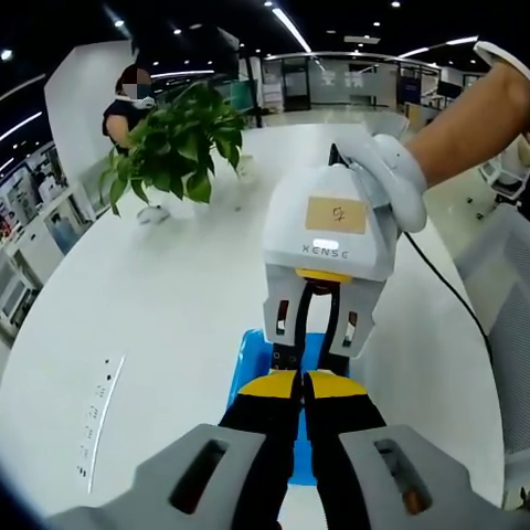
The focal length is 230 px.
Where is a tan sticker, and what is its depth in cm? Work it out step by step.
Position in the image: (329, 214)
Edge pixels: (307, 212), (366, 217)
Size in the image = sqrt((366 - 307)^2 + (217 - 212)^2) = 59 px
Actual size ≈ 2.5 cm
Distance = focal length * actual size / size in the image = 230 * 2.5 / 59 = 9.7 cm
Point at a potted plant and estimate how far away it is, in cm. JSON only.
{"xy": [169, 160], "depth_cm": 39.7}
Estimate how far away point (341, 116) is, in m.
4.513
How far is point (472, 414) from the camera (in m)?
0.191
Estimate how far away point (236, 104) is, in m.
1.324
